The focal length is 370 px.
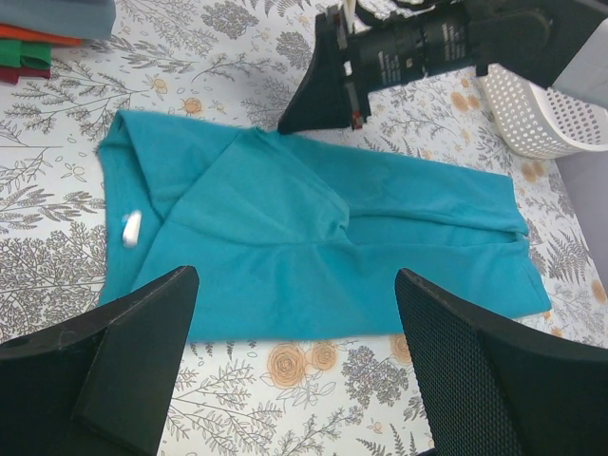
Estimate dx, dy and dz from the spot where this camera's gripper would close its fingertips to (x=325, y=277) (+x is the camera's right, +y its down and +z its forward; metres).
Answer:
(0.030, 0.028, 0.223)

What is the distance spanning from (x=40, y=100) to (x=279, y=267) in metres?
0.256

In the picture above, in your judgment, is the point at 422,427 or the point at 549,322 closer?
the point at 422,427

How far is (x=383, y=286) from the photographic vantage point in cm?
41.8

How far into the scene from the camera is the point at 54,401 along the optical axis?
64 mm

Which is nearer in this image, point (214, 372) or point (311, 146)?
point (214, 372)

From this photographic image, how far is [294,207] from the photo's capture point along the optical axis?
1.245 feet

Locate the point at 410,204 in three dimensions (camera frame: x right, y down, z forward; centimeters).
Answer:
(14.8, -3.5, 48.3)

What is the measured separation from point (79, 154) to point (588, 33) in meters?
0.401

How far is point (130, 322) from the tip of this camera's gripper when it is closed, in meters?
0.070

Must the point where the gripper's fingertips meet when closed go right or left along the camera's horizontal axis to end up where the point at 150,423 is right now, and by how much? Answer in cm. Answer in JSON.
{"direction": "left", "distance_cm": 4.0}

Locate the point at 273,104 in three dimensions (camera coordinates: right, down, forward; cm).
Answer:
(-2.7, -15.0, 43.8)

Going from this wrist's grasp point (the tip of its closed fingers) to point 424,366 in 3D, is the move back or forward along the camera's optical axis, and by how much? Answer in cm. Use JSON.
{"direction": "back", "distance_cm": 3.5}

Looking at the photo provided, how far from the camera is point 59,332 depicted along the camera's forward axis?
8.1cm

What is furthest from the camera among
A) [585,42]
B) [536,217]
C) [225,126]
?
[536,217]

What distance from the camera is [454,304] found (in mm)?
101

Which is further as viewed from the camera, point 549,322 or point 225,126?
point 549,322

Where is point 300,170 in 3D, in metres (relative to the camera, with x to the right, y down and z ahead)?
(0.005, -0.066, 0.404)

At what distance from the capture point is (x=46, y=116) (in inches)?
12.50

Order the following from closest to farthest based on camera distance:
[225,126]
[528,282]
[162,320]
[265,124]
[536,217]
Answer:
[162,320], [225,126], [265,124], [528,282], [536,217]

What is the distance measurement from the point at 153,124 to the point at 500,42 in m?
0.298

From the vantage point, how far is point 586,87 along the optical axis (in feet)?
0.889

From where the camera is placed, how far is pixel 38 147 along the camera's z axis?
1.008ft

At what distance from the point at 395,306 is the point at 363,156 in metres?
0.187

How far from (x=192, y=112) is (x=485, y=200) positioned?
1.431 feet

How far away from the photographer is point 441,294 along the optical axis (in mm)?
110

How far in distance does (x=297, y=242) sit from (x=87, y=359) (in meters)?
0.295
